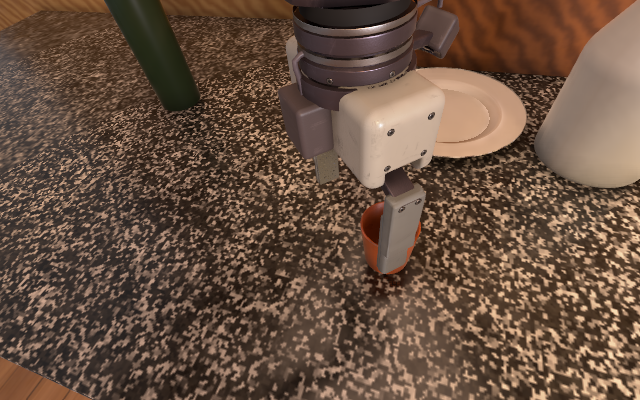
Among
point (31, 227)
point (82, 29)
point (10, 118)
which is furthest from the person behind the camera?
point (82, 29)

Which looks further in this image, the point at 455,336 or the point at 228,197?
the point at 228,197

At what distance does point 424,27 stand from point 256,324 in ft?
0.952

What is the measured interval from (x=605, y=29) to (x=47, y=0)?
1.354m

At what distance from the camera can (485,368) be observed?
0.272m

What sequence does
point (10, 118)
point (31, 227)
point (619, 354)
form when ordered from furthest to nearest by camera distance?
1. point (10, 118)
2. point (31, 227)
3. point (619, 354)

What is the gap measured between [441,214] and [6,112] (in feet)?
2.672

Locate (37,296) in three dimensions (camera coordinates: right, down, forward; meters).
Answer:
(-0.316, 0.108, 0.358)

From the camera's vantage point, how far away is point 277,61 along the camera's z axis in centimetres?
64.8

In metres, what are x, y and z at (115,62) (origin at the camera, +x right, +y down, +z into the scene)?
(-0.459, -0.308, 0.716)

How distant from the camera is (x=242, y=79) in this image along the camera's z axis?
0.616 m

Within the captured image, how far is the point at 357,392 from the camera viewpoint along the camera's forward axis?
10.63 inches

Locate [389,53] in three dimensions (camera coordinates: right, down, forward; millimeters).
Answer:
(33, -71, 154)

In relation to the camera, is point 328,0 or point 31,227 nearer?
point 328,0

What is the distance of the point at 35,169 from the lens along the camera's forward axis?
19.74 inches

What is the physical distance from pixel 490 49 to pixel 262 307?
53.1cm

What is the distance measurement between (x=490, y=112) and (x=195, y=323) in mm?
479

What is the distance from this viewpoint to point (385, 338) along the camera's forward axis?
295 mm

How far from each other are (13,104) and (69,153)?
0.265m

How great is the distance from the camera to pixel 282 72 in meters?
0.618

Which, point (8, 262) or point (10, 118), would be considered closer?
point (8, 262)

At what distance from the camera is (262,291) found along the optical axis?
1.101 ft

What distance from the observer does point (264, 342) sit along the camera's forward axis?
0.303 meters
